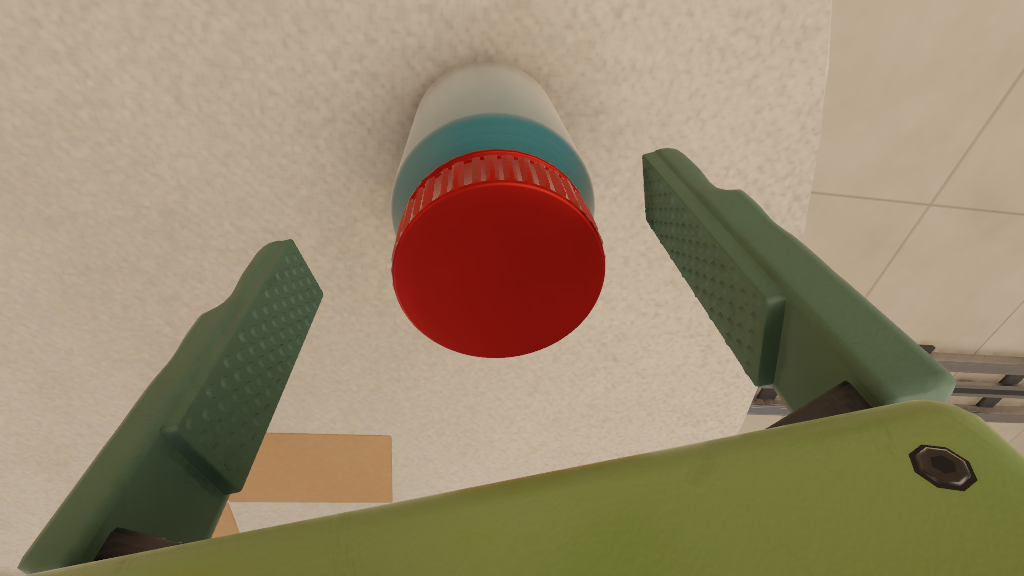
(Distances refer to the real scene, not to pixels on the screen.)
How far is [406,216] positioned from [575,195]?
0.045 meters

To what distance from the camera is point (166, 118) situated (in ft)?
0.699

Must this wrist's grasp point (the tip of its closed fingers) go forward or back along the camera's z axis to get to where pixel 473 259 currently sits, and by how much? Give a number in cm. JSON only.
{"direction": "back", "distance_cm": 1.8}

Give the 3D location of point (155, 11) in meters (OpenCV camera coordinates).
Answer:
(-0.142, -0.110, 0.190)

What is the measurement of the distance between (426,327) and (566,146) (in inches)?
2.77

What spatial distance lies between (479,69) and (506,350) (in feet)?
0.393

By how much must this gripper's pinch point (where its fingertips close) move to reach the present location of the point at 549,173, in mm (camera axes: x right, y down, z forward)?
(22, -13, -15)

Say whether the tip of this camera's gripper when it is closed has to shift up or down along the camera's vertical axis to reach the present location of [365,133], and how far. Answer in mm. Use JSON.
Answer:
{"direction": "up", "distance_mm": 55}

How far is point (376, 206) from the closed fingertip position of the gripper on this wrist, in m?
0.119

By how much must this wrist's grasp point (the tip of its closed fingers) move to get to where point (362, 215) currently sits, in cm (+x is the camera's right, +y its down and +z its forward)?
(-6.6, -2.0, 10.3)

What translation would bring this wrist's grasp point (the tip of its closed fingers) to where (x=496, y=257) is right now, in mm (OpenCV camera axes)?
(8, 10, -18)

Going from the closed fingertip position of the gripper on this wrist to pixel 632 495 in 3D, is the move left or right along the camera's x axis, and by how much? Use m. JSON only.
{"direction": "right", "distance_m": 0.023}

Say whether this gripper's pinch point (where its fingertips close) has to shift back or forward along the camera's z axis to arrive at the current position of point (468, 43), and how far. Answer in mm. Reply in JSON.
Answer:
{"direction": "forward", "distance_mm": 60}

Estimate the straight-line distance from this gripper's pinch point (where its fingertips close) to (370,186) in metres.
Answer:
0.116

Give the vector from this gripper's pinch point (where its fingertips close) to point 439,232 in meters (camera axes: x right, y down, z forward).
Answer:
(-0.006, 0.004, -0.023)

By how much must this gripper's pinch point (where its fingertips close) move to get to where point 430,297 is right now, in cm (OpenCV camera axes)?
(-1.1, 2.1, -1.2)

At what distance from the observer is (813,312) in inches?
2.87

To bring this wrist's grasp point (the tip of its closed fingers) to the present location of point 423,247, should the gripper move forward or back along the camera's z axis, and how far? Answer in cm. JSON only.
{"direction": "back", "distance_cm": 2.1}

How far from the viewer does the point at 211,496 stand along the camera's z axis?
94 millimetres

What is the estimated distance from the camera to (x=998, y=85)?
0.997 m
